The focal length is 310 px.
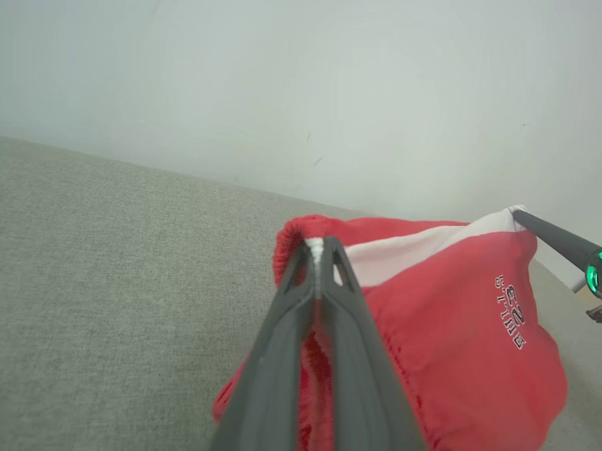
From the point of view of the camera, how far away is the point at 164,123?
42.6 centimetres

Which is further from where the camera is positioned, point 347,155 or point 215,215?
point 347,155

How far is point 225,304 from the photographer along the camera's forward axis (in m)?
0.20

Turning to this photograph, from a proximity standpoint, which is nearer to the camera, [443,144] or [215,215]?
[215,215]

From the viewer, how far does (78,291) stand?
16.6cm

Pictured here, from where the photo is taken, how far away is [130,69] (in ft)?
1.25

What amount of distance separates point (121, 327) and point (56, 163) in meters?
0.18

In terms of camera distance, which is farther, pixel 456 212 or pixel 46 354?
pixel 456 212

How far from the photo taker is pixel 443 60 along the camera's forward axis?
47.0 centimetres

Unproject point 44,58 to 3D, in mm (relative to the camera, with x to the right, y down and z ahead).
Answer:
(-296, -194, 354)

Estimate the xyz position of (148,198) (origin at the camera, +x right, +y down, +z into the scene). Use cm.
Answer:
(-13.0, -2.3, 26.3)

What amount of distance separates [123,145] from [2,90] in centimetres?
13.8

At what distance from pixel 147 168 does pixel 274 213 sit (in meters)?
0.14

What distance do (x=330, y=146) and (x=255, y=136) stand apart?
123 mm

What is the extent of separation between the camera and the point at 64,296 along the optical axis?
0.16m

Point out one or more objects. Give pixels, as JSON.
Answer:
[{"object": "garment", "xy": [464, 338]}]

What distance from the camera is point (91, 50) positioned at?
0.36m

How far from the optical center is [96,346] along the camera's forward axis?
0.15 meters
